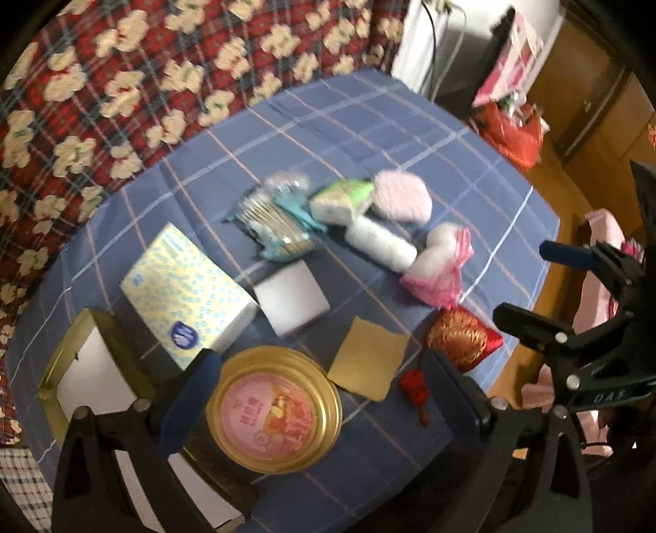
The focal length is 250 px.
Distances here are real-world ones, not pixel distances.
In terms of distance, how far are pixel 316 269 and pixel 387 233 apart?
0.089 m

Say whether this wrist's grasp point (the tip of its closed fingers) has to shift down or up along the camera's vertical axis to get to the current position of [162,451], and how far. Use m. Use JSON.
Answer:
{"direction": "down", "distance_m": 0.019}

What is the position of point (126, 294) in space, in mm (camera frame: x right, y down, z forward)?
(-202, 15, 203)

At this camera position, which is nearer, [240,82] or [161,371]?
[161,371]

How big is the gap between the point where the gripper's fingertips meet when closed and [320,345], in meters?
0.121

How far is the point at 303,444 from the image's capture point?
16.9cm

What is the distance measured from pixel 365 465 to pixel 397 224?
28.6cm

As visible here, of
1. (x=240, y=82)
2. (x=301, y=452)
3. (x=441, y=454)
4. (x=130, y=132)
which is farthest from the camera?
(x=240, y=82)

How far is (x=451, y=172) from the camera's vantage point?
0.344 metres

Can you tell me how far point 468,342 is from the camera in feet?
0.707

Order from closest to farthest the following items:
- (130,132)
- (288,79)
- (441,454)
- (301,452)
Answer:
(301,452) → (441,454) → (130,132) → (288,79)

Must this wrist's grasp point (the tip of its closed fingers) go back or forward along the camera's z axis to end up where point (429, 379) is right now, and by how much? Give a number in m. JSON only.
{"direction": "back", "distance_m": 0.034}

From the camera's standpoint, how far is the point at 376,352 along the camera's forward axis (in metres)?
0.211

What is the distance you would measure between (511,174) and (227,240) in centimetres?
53.0

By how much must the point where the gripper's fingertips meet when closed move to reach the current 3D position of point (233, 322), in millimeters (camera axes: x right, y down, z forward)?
(-76, 2, 76)

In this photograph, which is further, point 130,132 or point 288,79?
point 288,79

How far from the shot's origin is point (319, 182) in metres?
0.319

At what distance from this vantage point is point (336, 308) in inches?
10.34

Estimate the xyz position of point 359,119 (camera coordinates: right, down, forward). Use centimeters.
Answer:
(7.0, -28.9, 37.9)

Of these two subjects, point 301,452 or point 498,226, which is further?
point 498,226

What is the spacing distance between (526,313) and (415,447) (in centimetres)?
19.6

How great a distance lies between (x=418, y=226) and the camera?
30.3 cm

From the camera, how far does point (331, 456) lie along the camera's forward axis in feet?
0.683

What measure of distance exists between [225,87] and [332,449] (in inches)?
21.68

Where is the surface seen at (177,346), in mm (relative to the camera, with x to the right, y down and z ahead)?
(-127, 58, 190)

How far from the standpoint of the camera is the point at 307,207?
10.62 inches

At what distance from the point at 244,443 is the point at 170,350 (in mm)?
103
